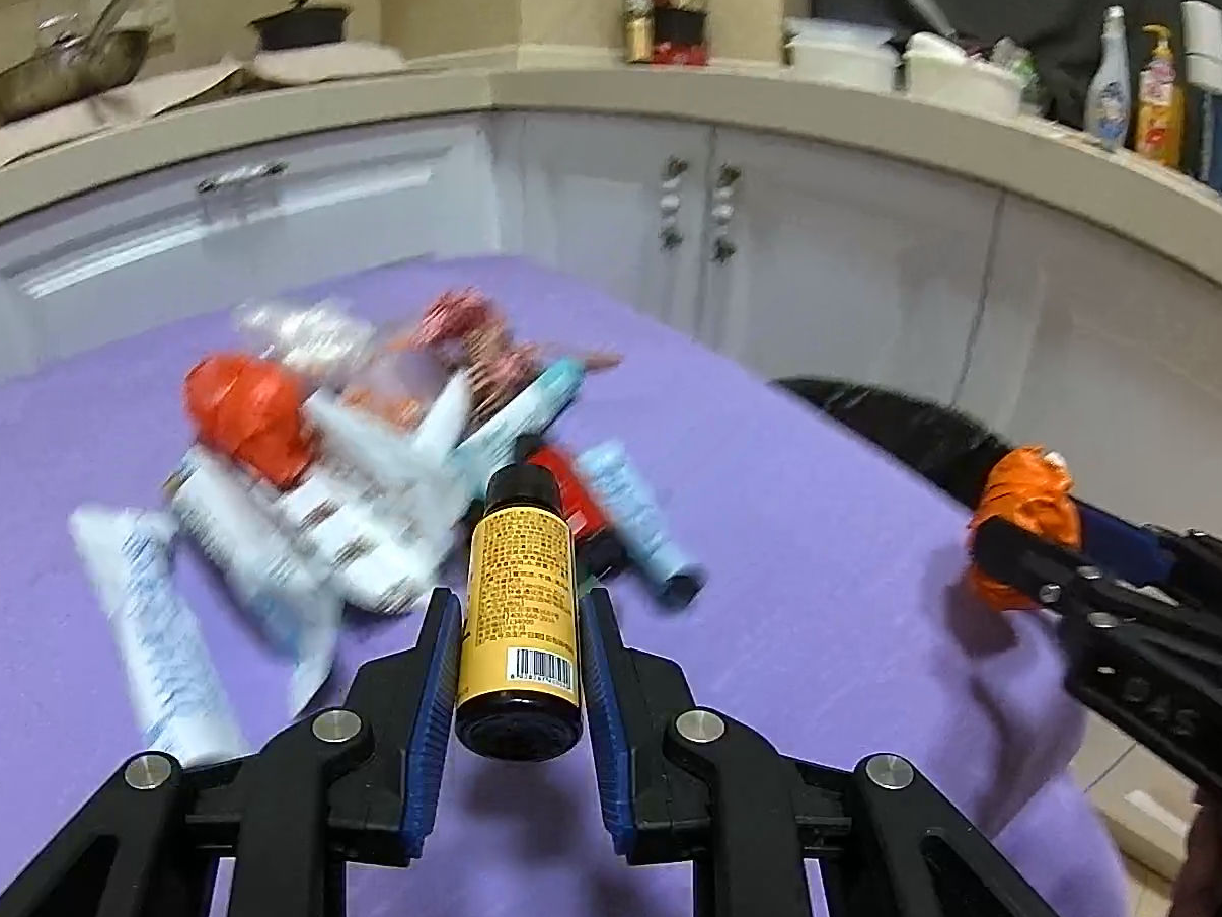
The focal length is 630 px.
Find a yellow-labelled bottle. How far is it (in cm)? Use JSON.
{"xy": [517, 676], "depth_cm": 10.3}
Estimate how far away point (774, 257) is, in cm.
64.6
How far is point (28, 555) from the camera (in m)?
0.21
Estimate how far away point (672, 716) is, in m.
0.08
